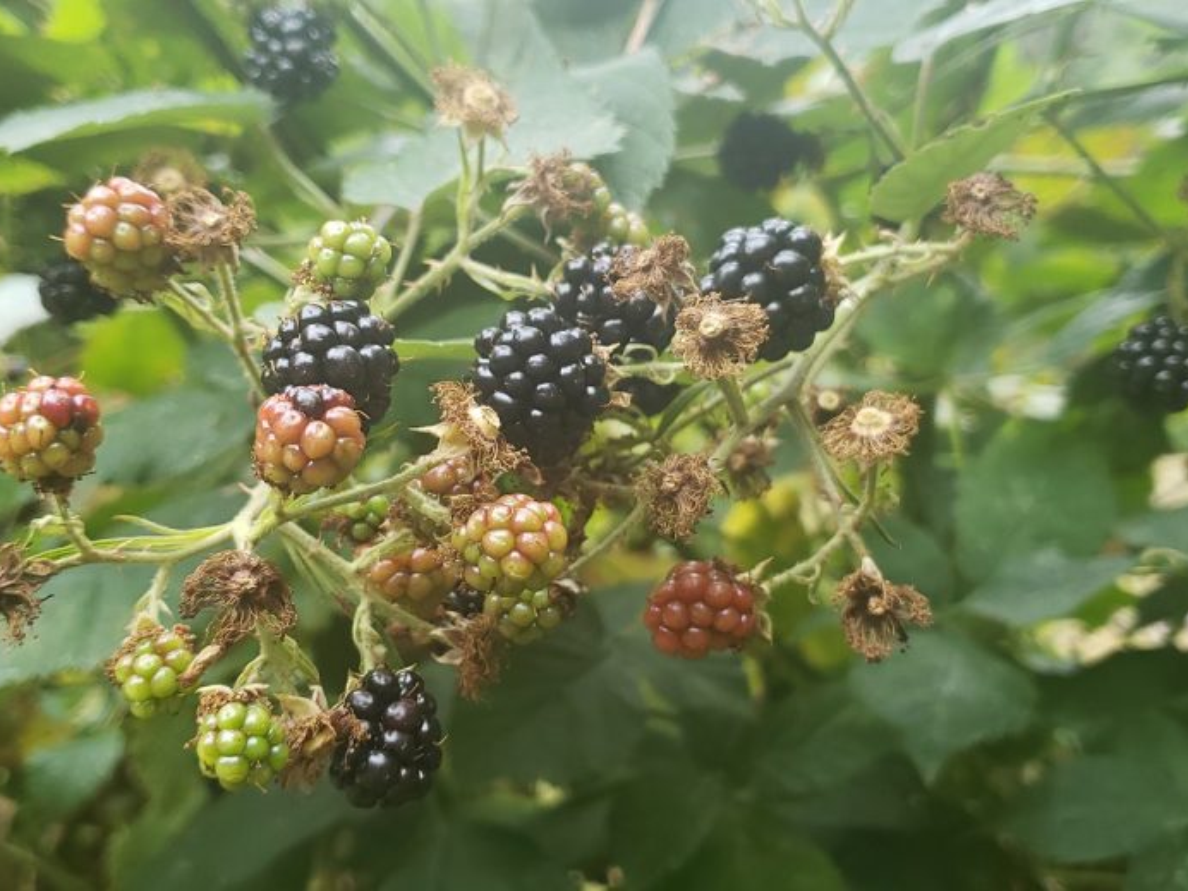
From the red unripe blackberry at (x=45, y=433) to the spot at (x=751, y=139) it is 19 cm.
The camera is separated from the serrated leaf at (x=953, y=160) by 23 cm.
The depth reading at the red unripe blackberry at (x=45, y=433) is 18 cm.
